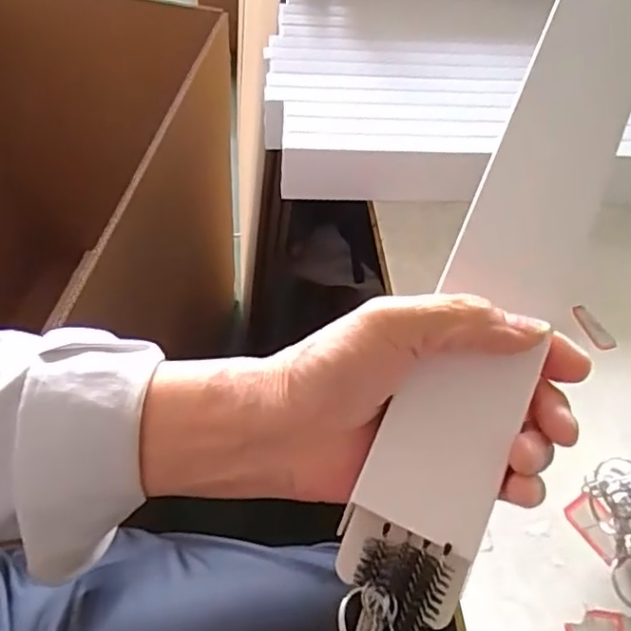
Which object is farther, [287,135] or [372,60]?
[372,60]

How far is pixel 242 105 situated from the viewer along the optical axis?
1.25 metres

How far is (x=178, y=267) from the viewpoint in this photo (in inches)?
43.64

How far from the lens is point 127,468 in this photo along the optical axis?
0.932 feet

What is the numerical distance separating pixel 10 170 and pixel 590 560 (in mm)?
1162

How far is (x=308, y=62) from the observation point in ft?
1.63

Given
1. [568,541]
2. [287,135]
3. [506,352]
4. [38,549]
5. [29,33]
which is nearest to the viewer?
[506,352]

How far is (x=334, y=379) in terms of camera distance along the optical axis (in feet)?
0.81

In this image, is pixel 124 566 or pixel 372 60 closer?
pixel 124 566

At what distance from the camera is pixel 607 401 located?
0.39 m

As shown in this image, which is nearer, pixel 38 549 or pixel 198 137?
pixel 38 549

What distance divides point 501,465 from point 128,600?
0.970 feet

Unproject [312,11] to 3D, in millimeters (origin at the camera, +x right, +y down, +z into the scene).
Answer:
(-3, -276, 541)

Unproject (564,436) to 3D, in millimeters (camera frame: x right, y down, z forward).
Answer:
(97, 47, 248)

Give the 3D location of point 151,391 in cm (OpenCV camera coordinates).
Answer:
(-7.4, 3.4, 28.1)

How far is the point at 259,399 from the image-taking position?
0.861 feet

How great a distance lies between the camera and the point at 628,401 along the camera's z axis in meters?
0.39

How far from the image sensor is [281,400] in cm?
25.7

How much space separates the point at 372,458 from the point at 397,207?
273 millimetres

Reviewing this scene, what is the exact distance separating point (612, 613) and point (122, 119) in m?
0.99

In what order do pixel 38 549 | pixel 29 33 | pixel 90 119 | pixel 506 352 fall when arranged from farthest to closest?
pixel 90 119 → pixel 29 33 → pixel 38 549 → pixel 506 352

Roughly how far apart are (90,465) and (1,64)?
3.083 feet
